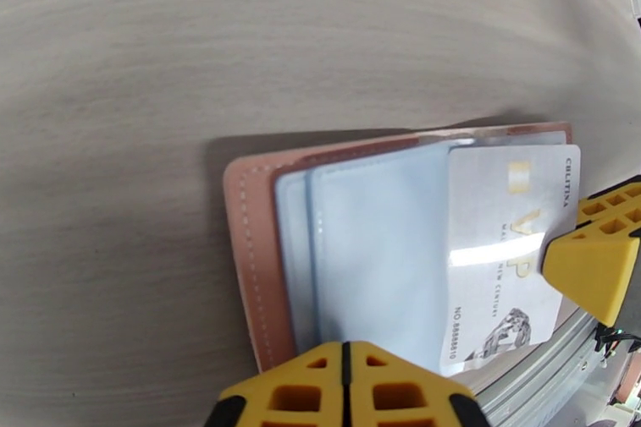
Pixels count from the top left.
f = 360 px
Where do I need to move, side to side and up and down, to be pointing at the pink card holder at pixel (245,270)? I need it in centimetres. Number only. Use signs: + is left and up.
2.4, 2.9

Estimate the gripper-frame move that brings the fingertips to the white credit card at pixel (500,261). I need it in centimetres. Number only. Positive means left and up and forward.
-5.6, 1.0, 3.0

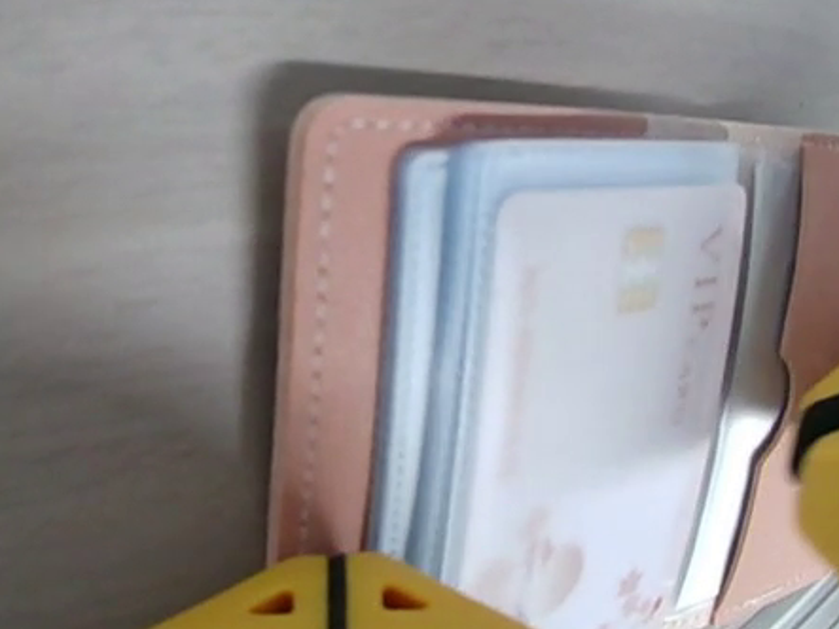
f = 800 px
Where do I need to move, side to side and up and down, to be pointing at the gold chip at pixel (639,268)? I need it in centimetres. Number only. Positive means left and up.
-4.2, 3.1

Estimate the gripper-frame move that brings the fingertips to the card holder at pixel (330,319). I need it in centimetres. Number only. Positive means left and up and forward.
0.0, 3.4, 1.4

